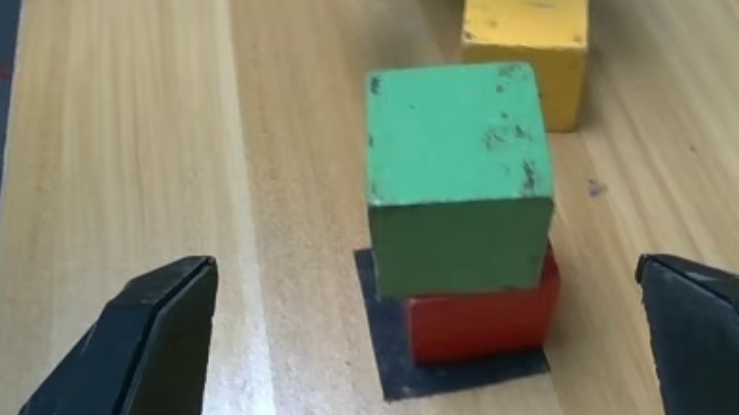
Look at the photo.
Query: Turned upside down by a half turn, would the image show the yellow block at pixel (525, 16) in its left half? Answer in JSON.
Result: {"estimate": "yes"}
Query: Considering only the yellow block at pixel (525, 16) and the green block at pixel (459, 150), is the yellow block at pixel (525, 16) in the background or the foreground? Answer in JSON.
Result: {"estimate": "the background"}
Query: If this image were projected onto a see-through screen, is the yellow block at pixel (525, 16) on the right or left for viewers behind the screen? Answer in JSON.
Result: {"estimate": "left"}
